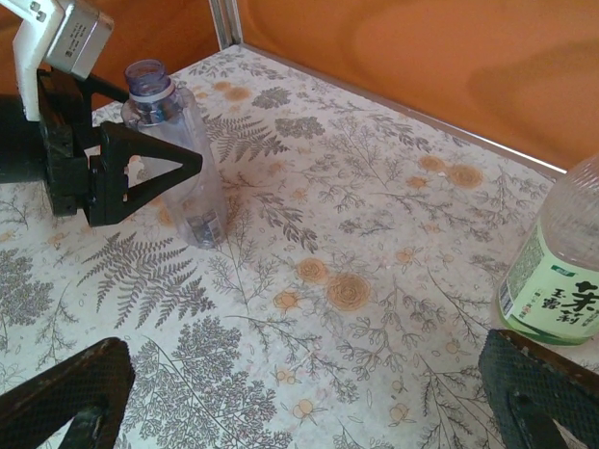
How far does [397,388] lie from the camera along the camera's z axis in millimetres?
279

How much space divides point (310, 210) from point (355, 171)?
0.269ft

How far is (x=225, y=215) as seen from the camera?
37.9 cm

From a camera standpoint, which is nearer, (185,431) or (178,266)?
(185,431)

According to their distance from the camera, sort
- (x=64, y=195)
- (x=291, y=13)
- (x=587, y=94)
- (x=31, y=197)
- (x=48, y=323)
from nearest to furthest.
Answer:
(x=64, y=195), (x=48, y=323), (x=587, y=94), (x=31, y=197), (x=291, y=13)

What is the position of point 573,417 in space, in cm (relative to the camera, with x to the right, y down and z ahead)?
(4.8, 3.3, 6.4)

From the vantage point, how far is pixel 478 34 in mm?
431

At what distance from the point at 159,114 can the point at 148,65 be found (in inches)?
1.37

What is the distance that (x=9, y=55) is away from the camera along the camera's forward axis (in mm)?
532

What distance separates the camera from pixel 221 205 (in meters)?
0.362

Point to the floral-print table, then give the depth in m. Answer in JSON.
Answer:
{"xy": [376, 213], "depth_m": 0.398}

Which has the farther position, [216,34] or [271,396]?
[216,34]

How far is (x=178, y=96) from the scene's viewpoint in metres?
0.278

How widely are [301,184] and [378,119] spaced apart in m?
0.160

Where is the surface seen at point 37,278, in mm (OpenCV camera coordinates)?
(-266, 55, 376)

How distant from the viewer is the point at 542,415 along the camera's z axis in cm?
7.9

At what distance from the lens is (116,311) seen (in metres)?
0.343

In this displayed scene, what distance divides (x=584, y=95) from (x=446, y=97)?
157 millimetres
